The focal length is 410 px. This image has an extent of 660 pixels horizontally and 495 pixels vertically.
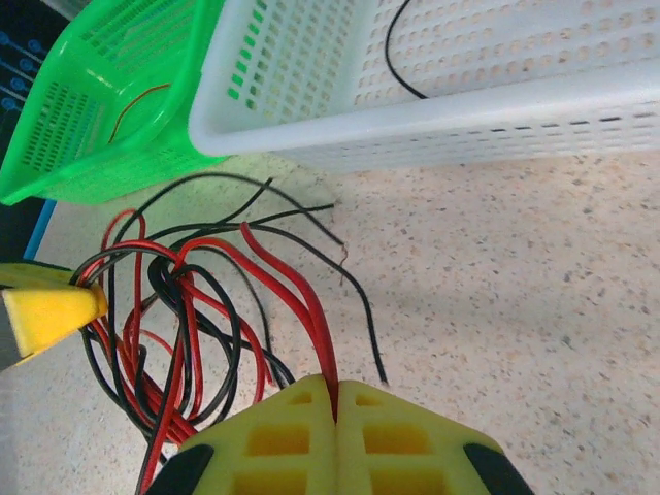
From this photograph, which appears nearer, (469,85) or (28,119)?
(469,85)

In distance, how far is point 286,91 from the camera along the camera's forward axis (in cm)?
28.7

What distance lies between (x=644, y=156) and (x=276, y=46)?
23.4 centimetres

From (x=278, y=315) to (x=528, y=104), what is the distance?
0.724 feet

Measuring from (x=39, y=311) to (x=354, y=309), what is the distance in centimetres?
17.3

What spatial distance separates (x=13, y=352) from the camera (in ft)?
0.634

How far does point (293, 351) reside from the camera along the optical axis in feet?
0.926

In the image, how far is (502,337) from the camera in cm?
21.0

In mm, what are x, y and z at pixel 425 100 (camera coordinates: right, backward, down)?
(36, -154, -58)

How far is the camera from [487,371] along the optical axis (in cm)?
20.9

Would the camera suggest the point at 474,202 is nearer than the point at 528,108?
No

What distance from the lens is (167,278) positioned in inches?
7.11

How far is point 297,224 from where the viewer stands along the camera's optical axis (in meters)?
0.319

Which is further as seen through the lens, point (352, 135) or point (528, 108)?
point (352, 135)

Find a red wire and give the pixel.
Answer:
(321, 340)

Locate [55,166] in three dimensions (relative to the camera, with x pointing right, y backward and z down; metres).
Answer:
(-0.371, -0.536, -0.114)

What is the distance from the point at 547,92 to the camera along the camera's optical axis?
0.418 ft

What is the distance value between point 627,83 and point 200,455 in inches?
5.59
